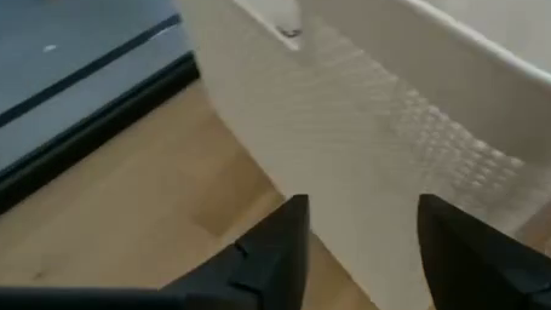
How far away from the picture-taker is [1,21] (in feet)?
6.538

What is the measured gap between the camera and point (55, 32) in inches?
75.77

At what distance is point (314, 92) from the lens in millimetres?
178

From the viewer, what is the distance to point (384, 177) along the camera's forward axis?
0.167 meters

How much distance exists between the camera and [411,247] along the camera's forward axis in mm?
180

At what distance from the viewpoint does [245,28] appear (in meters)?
0.204

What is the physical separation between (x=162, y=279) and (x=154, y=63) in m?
1.612

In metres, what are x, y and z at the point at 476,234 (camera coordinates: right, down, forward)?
(0.040, 0.016, 0.074)

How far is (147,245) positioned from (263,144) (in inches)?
4.48

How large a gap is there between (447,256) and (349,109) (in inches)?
3.60

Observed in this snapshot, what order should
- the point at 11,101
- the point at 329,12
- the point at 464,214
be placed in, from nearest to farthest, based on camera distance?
the point at 464,214 < the point at 329,12 < the point at 11,101

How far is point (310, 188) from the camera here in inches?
9.94

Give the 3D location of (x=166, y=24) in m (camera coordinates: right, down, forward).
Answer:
(-0.526, -0.635, 1.950)

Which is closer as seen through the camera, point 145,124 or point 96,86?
point 145,124

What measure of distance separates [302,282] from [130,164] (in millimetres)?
286

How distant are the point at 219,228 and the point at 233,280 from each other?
0.819 ft

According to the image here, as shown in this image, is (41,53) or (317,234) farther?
(41,53)

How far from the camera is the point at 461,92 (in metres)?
0.101

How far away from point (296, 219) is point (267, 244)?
1.3 centimetres

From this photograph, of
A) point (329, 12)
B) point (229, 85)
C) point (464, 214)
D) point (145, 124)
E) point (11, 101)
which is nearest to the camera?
point (464, 214)

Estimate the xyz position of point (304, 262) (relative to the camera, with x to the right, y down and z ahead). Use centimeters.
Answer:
(0.7, 2.6, 9.5)

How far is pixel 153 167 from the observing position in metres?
0.345

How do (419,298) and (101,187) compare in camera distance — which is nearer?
(419,298)
